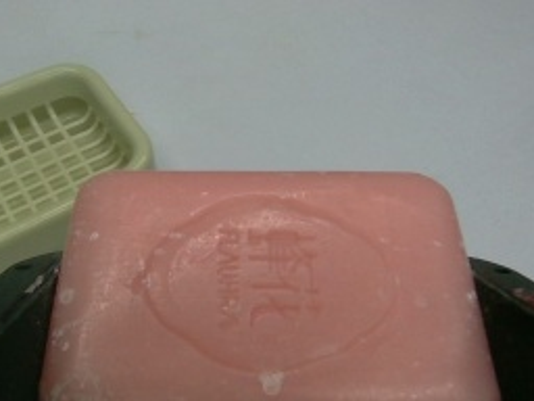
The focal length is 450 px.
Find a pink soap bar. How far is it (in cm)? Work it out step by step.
Pixel: (268, 320)
Opposite edges: (55, 308), (479, 311)
Size in pixels = sqrt((479 - 55)^2 + (311 - 308)^2) = 424 px
Real size ≈ 7.3 cm
Distance from the camera = focal length * real size / size in pixels = 450 * 7.3 / 424 = 7.7 cm
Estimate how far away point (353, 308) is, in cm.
7.6
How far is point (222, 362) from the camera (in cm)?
7.2
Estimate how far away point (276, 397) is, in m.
0.070
